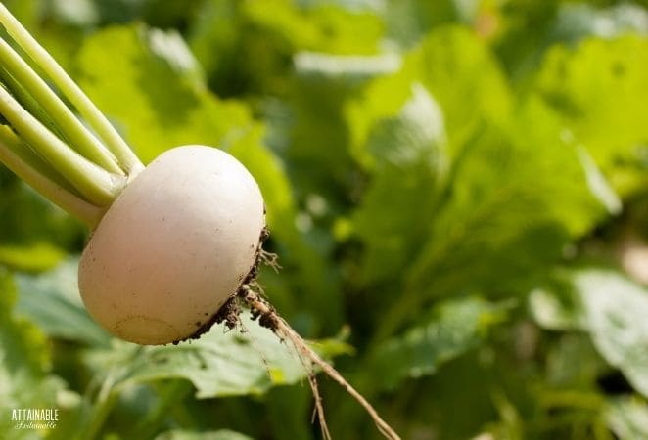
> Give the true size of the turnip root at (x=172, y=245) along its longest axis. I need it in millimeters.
roughly 74 mm
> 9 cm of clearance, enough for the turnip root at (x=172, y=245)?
yep
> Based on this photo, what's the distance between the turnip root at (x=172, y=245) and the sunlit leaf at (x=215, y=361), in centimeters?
roughly 8.3 cm
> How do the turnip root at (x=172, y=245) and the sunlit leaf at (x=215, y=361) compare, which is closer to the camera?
the turnip root
